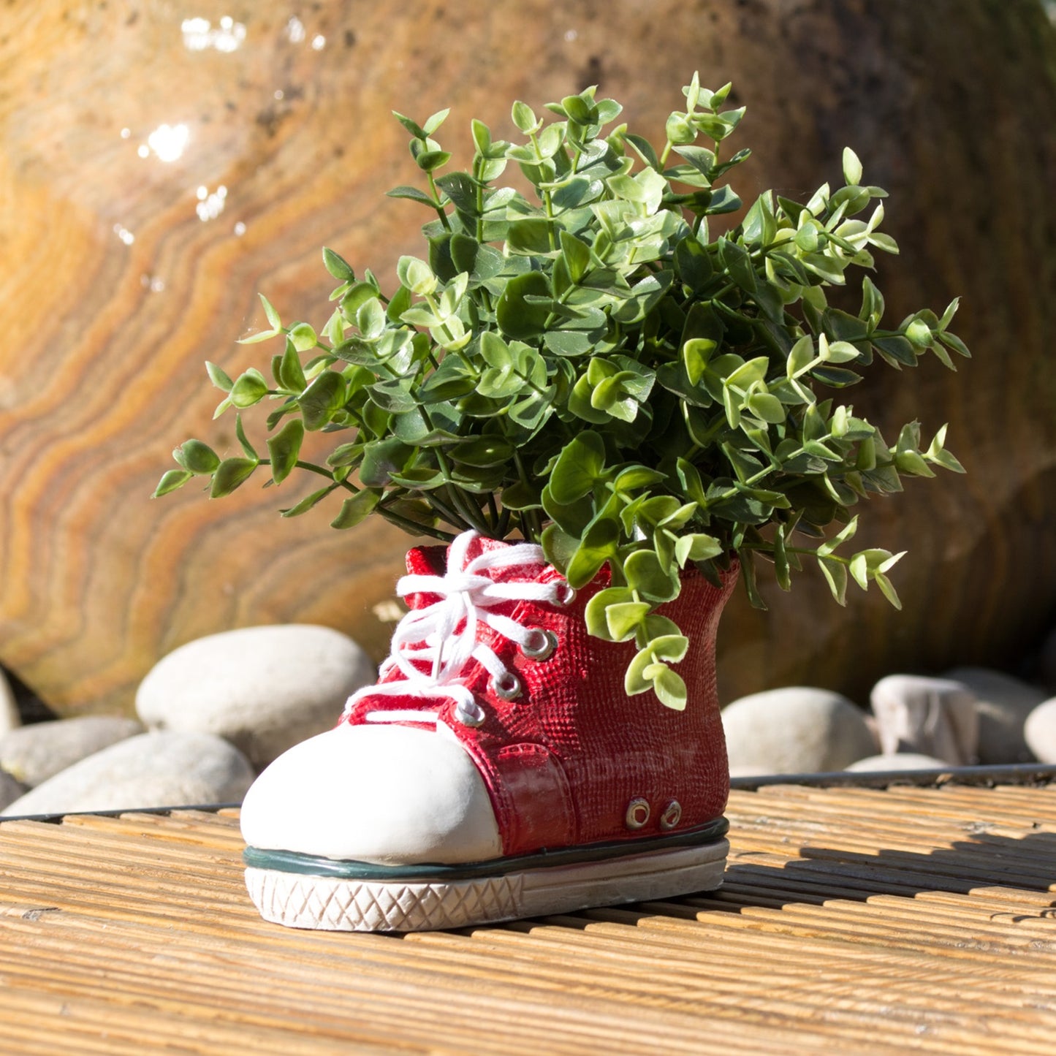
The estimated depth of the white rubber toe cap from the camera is 69.5 centimeters.
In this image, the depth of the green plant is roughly 70.7 centimeters.
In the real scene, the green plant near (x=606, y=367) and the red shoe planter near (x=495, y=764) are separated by 13.1 centimeters, point to point.
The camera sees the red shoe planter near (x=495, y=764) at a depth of 71.3 centimeters.
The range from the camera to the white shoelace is 73.7 centimeters.
